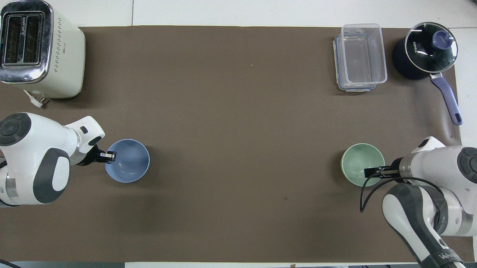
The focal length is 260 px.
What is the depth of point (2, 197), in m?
0.472
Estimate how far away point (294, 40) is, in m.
0.892
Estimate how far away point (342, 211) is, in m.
0.830
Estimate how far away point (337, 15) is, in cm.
90.5
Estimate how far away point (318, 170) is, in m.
0.845
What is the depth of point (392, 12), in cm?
91.2
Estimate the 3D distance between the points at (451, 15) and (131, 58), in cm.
114.2
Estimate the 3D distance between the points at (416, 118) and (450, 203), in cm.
47.0
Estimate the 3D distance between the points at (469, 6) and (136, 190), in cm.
132.5
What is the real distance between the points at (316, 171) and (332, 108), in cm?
22.2
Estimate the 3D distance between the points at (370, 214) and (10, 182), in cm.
93.2
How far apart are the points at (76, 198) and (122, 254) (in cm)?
23.7
